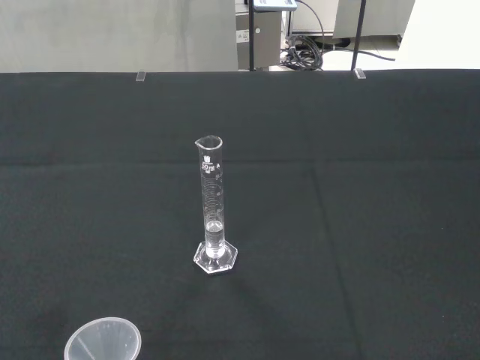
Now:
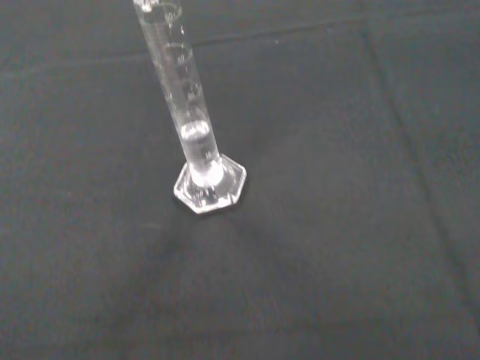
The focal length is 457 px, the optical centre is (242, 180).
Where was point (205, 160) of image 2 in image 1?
[217, 243]
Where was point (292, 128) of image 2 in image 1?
[266, 226]
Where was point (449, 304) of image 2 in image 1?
[343, 336]
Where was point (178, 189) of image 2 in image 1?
[196, 258]
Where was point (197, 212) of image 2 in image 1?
[208, 273]
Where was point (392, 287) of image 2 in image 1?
[315, 325]
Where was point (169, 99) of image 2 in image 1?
[205, 209]
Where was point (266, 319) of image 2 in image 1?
[246, 337]
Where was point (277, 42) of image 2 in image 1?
[258, 165]
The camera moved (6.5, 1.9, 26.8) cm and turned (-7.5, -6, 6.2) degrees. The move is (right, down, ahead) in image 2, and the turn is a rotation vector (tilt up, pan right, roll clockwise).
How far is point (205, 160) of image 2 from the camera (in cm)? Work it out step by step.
In image 1: (217, 243)
Lens distortion: small
With the camera's turn undone = (217, 243) rotated by (7.5, 6, -6.2) degrees = (269, 183)
Parallax in x = 269 - 205 = 64 px
Pixels from centre = 269 - 242 = 27 px
Depth = (focal length * move right - pixels from centre * move ahead) / parallax = (457 * 6.5 - 27 * 26.8) / 64 = (2970.5 - 723.6) / 64 = 2246.9 / 64 = 35.1 cm
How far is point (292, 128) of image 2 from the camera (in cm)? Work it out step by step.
In image 1: (266, 226)
Lens distortion: small
With the camera's turn undone = (266, 226) rotated by (7.5, 6, -6.2) degrees = (316, 161)
Parallax in y = 161 - 128 = 33 px
Pixels from centre = 161 - 180 = -19 px
Depth = (focal length * move down - pixels from centre * move ahead) / parallax = (457 * 1.9 - (-19) * 26.8) / 33 = (868.3 - (-509.2)) / 33 = 1377.5 / 33 = 41.7 cm
